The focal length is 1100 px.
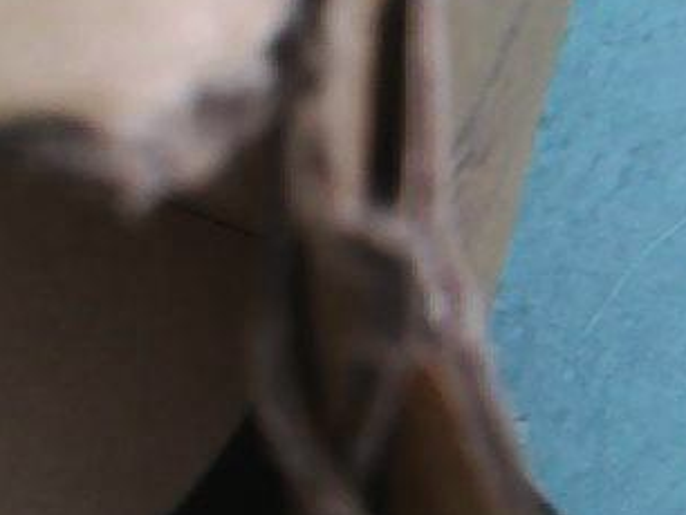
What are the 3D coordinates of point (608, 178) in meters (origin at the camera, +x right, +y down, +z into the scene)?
(0.065, -0.019, 0.270)

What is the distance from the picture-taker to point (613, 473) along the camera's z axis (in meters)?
0.248

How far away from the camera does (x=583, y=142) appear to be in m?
0.272

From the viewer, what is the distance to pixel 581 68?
0.279m

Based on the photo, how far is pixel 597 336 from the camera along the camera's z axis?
0.258 metres

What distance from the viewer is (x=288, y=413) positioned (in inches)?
4.07

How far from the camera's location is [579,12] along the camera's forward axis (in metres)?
0.284

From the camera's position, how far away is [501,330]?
0.258 m

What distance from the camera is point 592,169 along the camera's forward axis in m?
0.270

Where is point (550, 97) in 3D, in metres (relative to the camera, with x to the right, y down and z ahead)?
(0.052, -0.040, 0.276)

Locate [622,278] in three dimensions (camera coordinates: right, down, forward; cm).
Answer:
(6.5, 0.5, 26.2)

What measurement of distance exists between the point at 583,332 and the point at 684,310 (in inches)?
0.96

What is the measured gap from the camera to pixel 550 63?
0.276 meters
